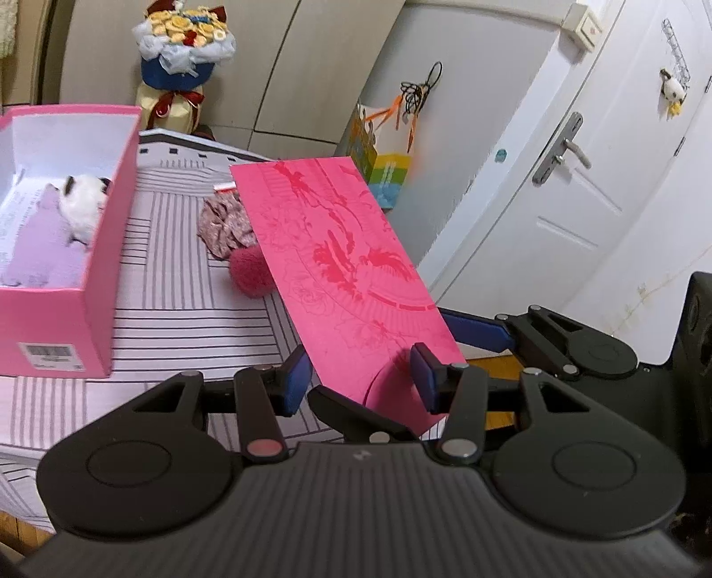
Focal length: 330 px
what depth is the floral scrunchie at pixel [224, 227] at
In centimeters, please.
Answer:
34.4 centimetres
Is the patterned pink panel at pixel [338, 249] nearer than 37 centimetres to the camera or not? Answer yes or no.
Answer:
yes
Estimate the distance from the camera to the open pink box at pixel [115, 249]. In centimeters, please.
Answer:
25.4 centimetres
